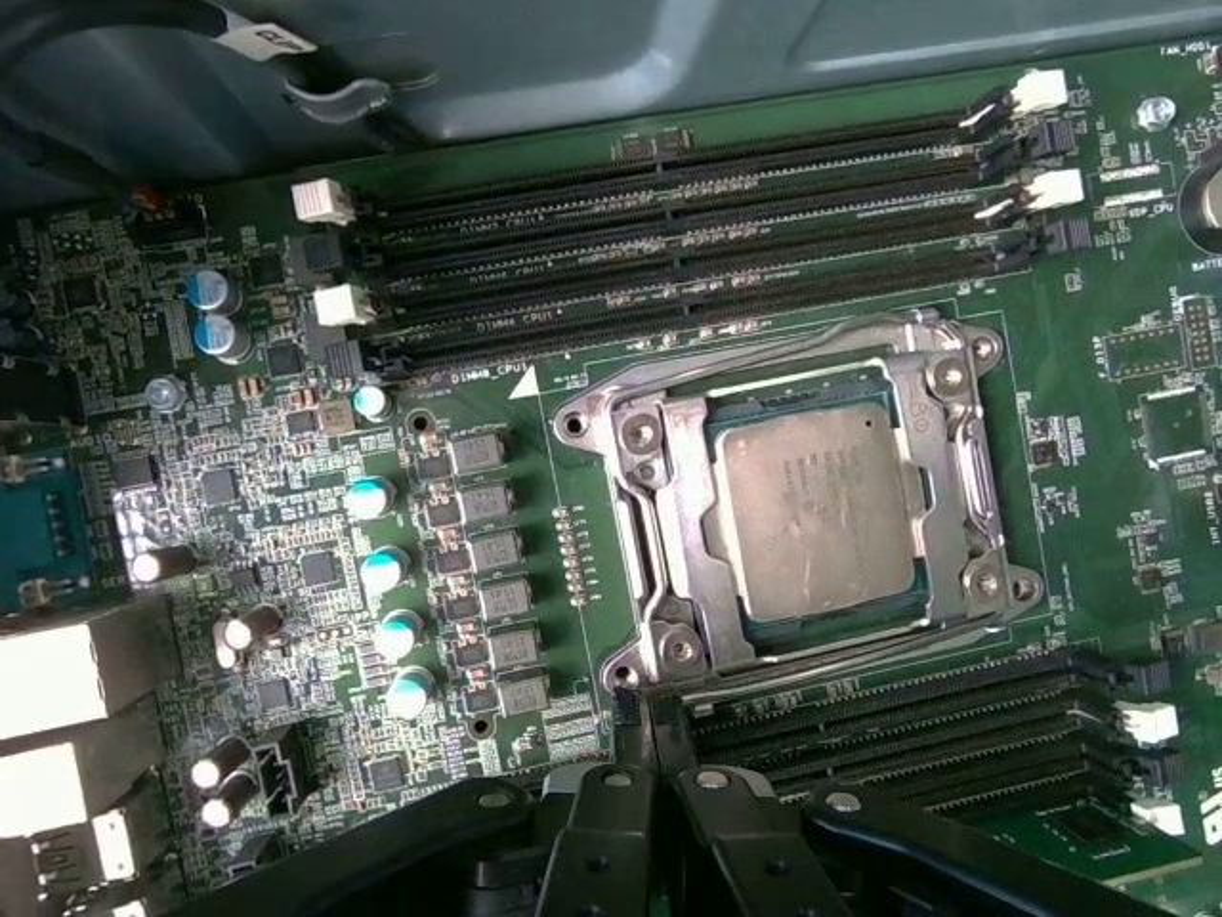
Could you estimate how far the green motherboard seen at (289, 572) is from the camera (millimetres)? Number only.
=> 161
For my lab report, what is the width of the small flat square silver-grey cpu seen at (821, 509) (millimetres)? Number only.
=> 41
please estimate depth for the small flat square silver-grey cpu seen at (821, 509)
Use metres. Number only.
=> 0.163
